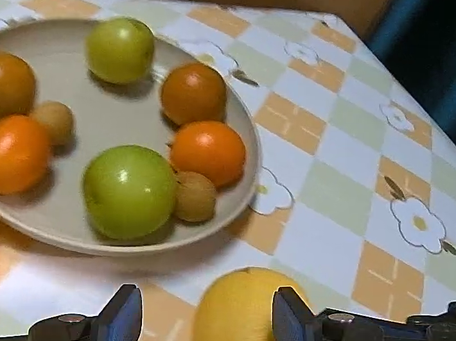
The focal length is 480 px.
For the green apple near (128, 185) to reach the beige plate near (110, 116), which vertical direction in the image does it need to move?
1: down
2: up
2: up
Which way sideways should the beige plate near (110, 116) move so that it sits halfway across the photo horizontally?
1: left
2: right
2: right
Is the green apple narrower than a width of 3 cm?
1: No
2: Yes
1: No
